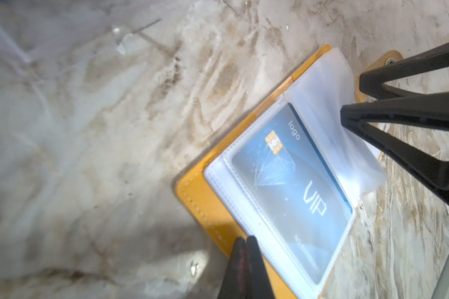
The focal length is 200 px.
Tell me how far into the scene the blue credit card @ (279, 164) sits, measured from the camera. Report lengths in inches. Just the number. 4.4
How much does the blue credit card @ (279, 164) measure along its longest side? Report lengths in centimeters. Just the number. 8.5
